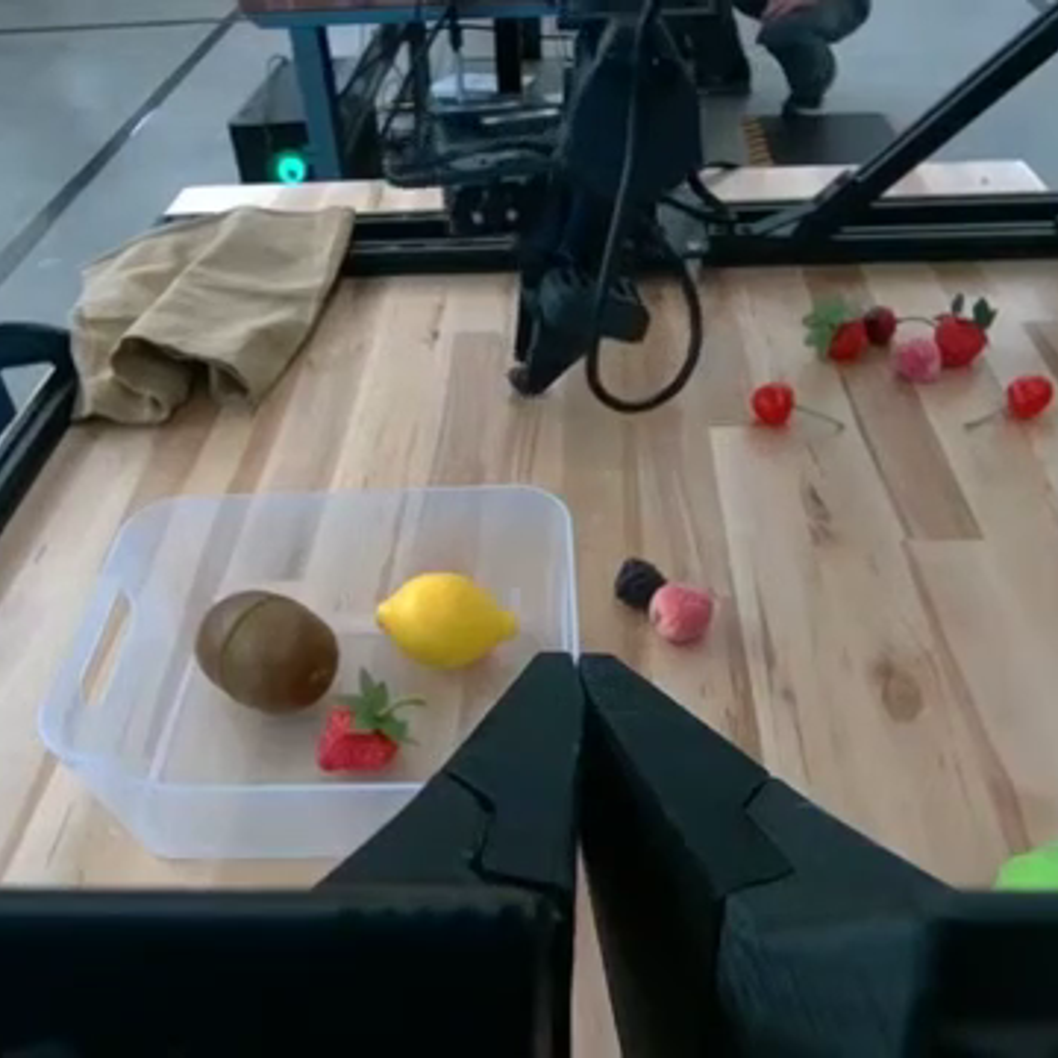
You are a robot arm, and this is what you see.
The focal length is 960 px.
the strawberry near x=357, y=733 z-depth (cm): 41.5
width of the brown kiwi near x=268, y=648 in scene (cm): 6.3
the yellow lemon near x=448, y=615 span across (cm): 5.0
